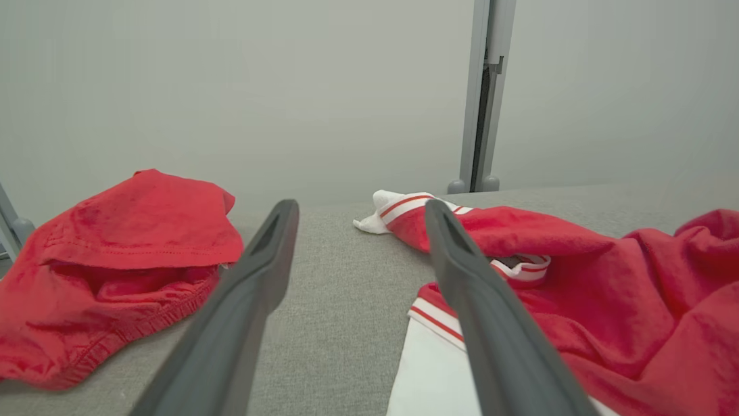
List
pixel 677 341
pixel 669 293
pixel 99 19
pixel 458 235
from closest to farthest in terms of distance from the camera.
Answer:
pixel 458 235, pixel 677 341, pixel 669 293, pixel 99 19

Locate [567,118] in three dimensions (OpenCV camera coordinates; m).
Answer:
(0.425, -0.191, 0.693)

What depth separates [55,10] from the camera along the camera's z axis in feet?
1.655

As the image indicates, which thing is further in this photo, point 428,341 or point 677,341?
point 428,341

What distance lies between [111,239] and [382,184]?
53.1cm

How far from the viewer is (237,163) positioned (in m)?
0.669

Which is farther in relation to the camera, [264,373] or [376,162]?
[376,162]

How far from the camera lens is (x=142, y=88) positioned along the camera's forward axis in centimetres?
58.1

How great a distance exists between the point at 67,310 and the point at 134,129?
1.727ft

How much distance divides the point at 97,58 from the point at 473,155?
29.54 inches

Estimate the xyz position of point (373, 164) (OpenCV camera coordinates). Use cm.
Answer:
(0.8, -9.3, 69.9)

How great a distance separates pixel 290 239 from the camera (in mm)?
92

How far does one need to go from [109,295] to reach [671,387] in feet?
1.083

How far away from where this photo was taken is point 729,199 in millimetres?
386

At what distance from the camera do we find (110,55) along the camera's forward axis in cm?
54.9

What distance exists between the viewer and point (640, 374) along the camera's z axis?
0.534 ft

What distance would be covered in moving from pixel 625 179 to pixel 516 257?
0.735m

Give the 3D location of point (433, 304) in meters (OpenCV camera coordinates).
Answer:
(0.047, 0.070, 0.247)

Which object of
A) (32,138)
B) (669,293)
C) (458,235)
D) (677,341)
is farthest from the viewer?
(32,138)

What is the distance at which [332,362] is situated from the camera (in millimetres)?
224

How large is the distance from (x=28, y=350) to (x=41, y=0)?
0.607 metres

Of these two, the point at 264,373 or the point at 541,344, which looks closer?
the point at 541,344

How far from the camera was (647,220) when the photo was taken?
35.0 centimetres
